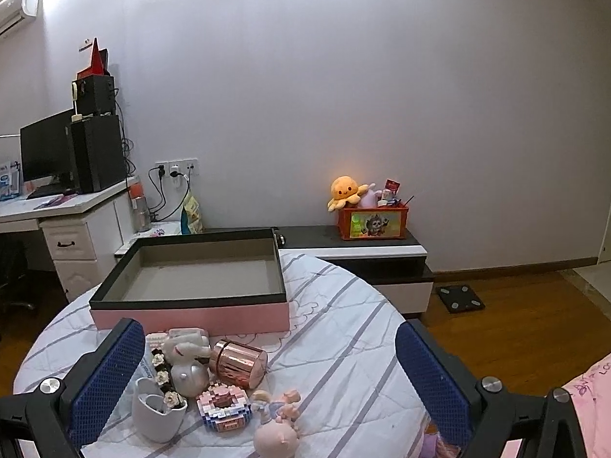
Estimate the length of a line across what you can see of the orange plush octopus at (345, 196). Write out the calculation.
Physical size ≈ 14.4 cm
Edges: (330, 190), (358, 202)
Apparent size = √((358 − 330)² + (202 − 190)²) = 30 px
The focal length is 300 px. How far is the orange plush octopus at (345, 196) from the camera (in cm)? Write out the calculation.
Depth = focal length × physical size / apparent size = 300 × 14.4 / 30 = 144.0 cm
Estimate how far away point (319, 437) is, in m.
0.232
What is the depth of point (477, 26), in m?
1.086
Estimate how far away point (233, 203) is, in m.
1.594
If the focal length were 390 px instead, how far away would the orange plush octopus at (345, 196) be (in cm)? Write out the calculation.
Depth = focal length × physical size / apparent size = 390 × 14.4 / 30 = 187.2 cm
